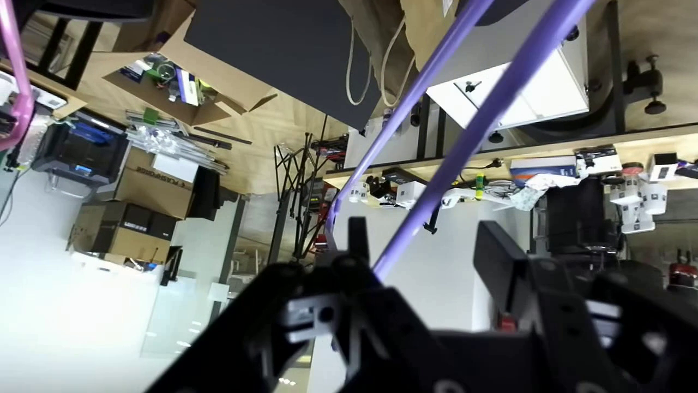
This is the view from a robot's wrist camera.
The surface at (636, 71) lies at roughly 76 inches from the camera.
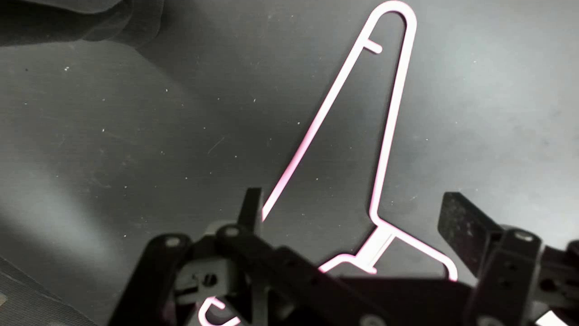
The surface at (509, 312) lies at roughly 3 inches from the camera.
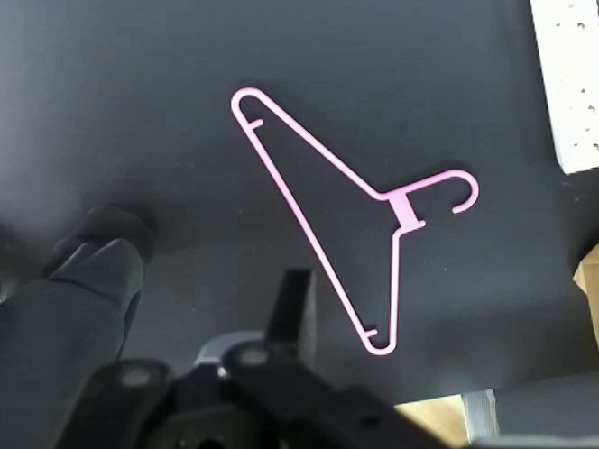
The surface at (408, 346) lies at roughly 33 inches from the camera.
